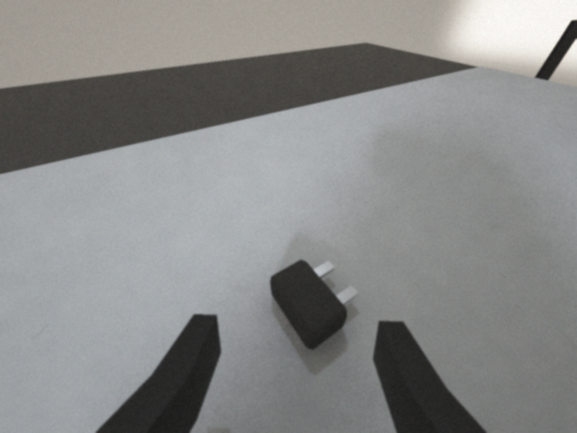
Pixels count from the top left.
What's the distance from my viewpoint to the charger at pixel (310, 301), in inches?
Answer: ~5.2 inches.
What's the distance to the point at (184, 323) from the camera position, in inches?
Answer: ~5.8 inches.
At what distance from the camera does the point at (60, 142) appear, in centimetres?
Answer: ~192.5 centimetres.
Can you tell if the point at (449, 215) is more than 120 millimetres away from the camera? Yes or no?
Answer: Yes.
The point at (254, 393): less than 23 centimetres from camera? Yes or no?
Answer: Yes.
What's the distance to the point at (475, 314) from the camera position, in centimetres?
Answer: ~15.0 centimetres.
